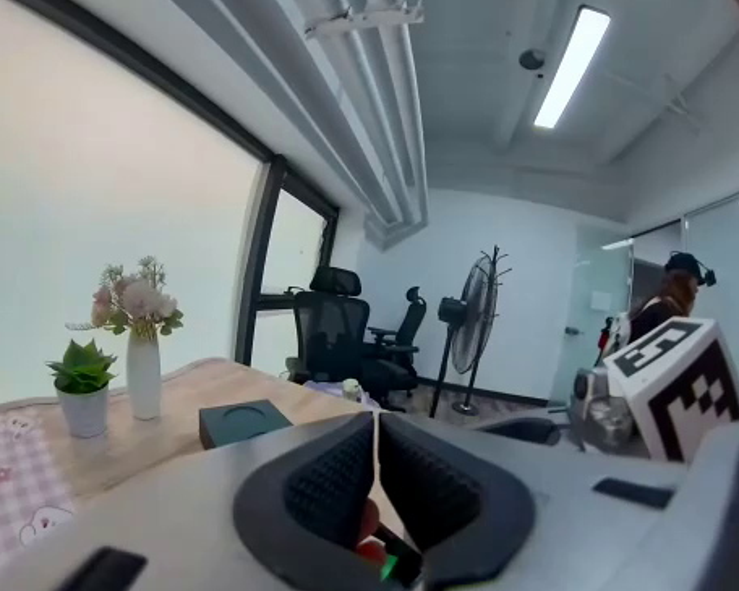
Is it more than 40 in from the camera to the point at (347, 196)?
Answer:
yes
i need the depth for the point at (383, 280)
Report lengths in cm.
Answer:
I'd estimate 310.7 cm.
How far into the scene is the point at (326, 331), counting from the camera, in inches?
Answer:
The point at (326, 331) sits about 60.7 in away.
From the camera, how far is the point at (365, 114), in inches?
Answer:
44.4 in.
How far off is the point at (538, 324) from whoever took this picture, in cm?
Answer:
Roughly 262.5 cm from the viewpoint.
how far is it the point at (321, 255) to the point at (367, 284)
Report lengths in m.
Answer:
Looks like 0.988 m.
